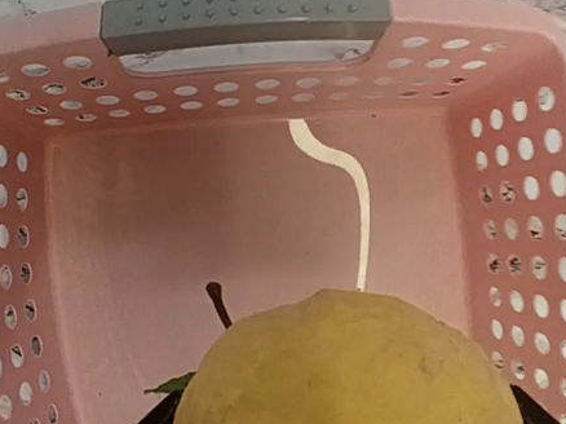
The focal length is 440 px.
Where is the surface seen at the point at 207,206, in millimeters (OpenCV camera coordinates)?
(-32, -2, 183)

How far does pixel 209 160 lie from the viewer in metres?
0.184

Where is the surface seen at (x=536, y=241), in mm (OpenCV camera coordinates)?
(91, 12, 139)

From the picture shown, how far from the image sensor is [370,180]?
0.189m

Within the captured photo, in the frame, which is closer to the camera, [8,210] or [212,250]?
[8,210]

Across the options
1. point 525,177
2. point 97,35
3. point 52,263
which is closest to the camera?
point 97,35

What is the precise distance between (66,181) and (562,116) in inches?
7.76

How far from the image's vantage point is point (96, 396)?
176 millimetres

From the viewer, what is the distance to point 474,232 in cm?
18.1

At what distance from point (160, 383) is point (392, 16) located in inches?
6.65

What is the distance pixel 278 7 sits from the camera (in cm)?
10.7

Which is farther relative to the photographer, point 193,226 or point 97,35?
point 193,226

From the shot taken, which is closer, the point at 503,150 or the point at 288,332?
the point at 288,332

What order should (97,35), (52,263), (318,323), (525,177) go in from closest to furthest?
(318,323)
(97,35)
(525,177)
(52,263)

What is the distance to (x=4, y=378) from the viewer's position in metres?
0.129

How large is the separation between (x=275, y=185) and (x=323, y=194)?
21 millimetres

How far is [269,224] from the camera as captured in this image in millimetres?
185

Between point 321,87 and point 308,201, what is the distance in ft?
0.167

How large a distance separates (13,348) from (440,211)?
0.189 meters

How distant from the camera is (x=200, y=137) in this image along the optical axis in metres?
0.184

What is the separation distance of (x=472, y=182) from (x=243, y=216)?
0.101 meters

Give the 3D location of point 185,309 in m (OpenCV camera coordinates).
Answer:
(-0.042, 0.041, 0.181)

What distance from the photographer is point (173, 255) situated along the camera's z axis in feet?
0.595
